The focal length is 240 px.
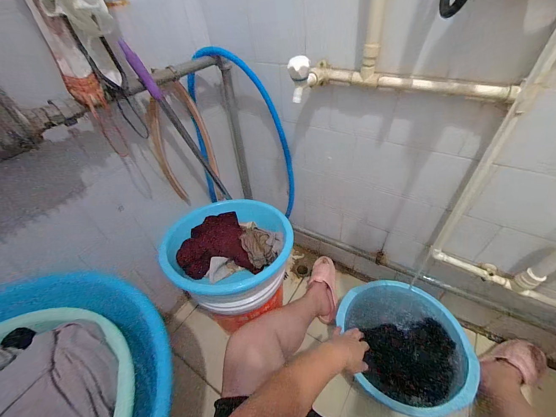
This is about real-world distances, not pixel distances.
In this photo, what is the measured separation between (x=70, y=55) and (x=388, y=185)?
2.399 ft

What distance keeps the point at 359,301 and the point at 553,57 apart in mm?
684

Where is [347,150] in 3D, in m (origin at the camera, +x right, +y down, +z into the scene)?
(0.195, -0.163, 0.689)

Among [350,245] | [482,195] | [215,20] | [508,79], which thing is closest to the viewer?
[508,79]

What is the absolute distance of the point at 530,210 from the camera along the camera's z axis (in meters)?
0.529

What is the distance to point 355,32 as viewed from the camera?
1.624 ft

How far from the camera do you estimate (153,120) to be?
0.615 meters

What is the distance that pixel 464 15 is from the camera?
401 mm

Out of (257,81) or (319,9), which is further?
(257,81)

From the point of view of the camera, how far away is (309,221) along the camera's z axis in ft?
3.077

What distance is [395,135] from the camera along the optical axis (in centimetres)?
57.5

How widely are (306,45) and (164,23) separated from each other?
0.341 m

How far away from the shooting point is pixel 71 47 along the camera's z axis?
39.5 centimetres

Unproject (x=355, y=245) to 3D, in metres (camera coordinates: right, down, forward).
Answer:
(0.283, 0.136, 0.893)

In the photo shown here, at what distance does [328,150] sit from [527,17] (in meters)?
0.434

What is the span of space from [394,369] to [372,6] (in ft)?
2.824

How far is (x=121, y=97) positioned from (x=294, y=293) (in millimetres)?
848

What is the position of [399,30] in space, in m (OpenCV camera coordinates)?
(0.225, -0.329, 0.452)

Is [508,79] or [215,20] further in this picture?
[215,20]

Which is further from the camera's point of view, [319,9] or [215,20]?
[215,20]

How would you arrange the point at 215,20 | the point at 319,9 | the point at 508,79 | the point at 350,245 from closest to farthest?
the point at 508,79 → the point at 319,9 → the point at 215,20 → the point at 350,245

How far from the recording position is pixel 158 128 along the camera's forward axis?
0.633m

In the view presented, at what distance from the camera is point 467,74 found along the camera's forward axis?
0.449 metres
